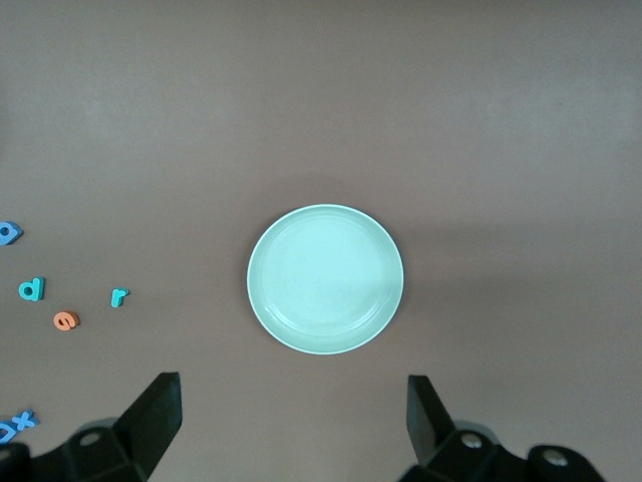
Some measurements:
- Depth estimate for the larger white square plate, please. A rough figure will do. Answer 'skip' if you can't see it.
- skip
